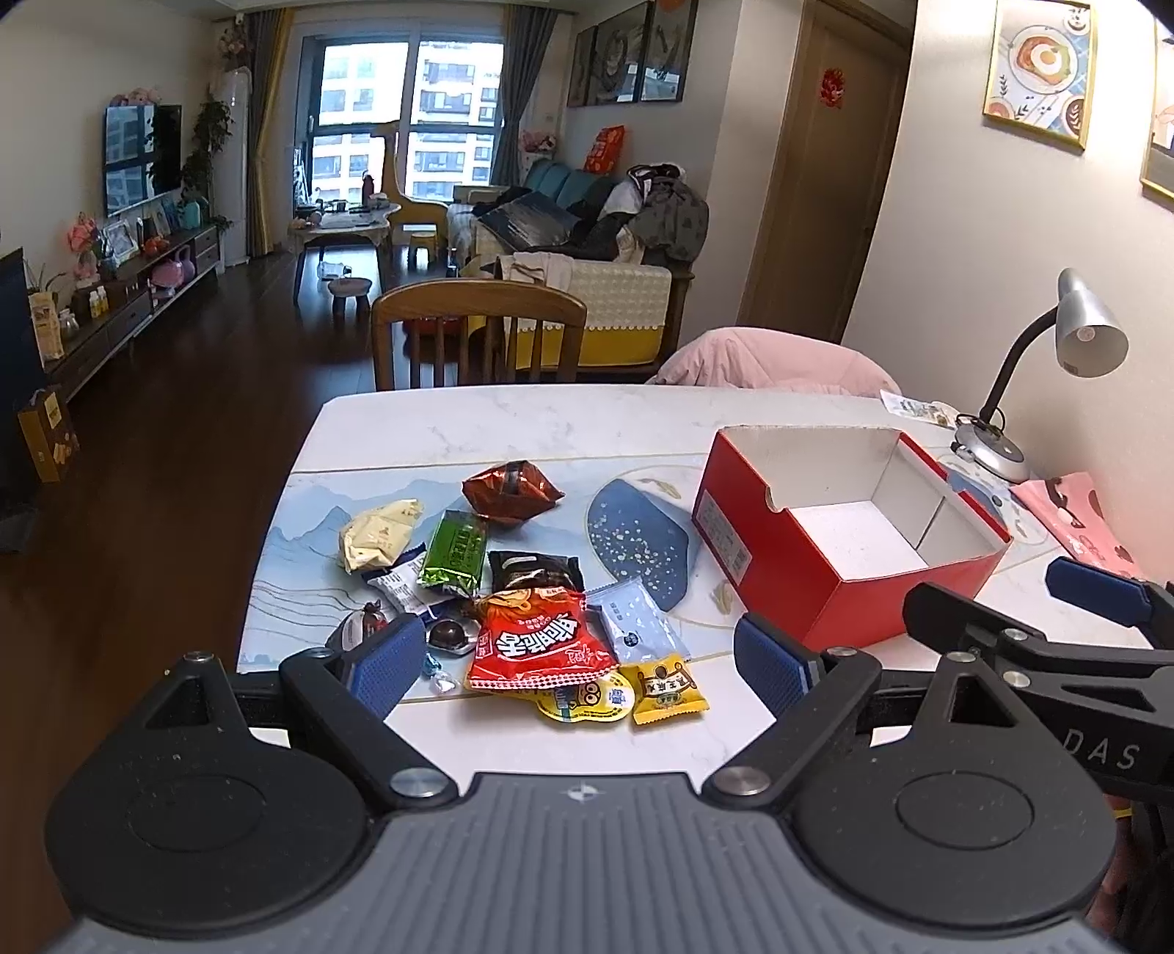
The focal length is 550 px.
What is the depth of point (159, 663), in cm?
102.8
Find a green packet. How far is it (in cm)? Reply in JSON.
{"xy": [453, 551], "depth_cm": 43.6}
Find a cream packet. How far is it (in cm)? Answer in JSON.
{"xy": [378, 533], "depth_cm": 41.9}
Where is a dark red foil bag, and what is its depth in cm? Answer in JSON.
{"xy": [511, 489], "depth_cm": 48.3}
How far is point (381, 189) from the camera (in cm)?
391.8
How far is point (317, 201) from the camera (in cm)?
380.4
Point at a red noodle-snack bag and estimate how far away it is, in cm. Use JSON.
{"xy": [539, 638], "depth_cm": 37.4}
